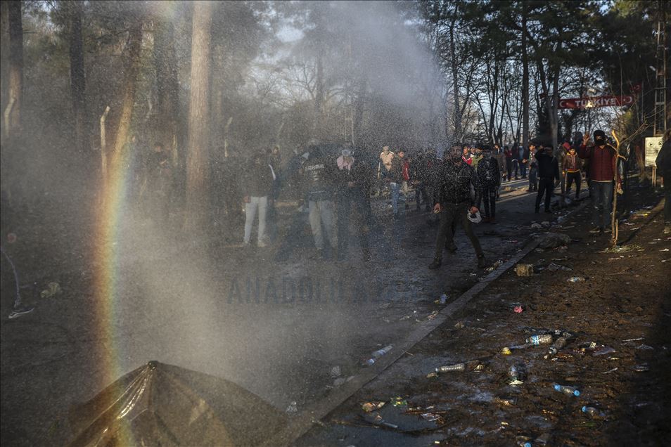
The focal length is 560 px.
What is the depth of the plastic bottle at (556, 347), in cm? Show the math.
Opposite edges: (564, 338), (545, 358)
Physical size ≈ 23.7 cm
Apparent size = √((564 - 545)² + (358 - 338)²) = 28 px
Depth = focal length × physical size / apparent size = 560 × 23.7 / 28 = 474.0 cm
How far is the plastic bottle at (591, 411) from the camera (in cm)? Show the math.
Opposite edges: (581, 407), (605, 416)
Physical size ≈ 16.1 cm
Apparent size = √((605 - 581)² + (416 - 407)²) = 26 px
Depth = focal length × physical size / apparent size = 560 × 16.1 / 26 = 346.8 cm
